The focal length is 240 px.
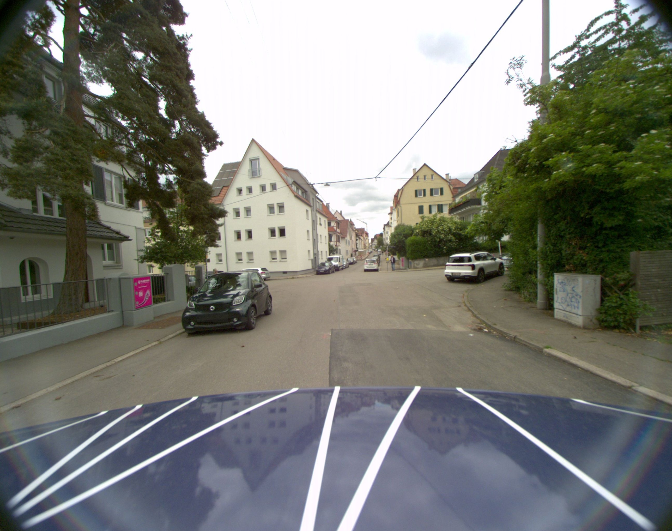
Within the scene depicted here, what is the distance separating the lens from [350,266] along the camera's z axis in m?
42.5

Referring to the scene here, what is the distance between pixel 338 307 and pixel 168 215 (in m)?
11.2

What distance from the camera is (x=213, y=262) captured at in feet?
103

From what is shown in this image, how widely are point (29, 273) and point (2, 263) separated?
4002 millimetres

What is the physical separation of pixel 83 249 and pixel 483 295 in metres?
14.8

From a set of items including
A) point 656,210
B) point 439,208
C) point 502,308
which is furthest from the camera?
point 439,208

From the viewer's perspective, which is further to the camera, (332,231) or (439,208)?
(332,231)

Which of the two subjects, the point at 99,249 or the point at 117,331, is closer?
the point at 117,331

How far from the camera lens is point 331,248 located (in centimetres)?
4638

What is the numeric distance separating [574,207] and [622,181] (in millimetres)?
1416

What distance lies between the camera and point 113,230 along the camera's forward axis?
514 inches

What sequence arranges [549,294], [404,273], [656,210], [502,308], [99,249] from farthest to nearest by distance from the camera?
1. [404,273]
2. [99,249]
3. [502,308]
4. [549,294]
5. [656,210]

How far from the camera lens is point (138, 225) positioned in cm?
1474

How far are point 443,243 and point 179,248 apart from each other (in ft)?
79.4

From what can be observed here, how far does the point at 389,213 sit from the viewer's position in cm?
7004

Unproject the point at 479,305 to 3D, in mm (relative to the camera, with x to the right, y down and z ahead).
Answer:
(5006, 1395, 8228)

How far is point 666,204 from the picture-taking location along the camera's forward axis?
3508 millimetres

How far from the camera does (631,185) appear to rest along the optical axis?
374 centimetres

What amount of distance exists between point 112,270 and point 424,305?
15869mm

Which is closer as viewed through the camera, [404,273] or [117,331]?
[117,331]

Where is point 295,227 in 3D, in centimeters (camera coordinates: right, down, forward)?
(-483, -448, 2817)

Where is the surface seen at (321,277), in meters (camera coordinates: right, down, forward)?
(-1.50, 1.28, 24.93)

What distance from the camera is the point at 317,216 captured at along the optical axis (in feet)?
123
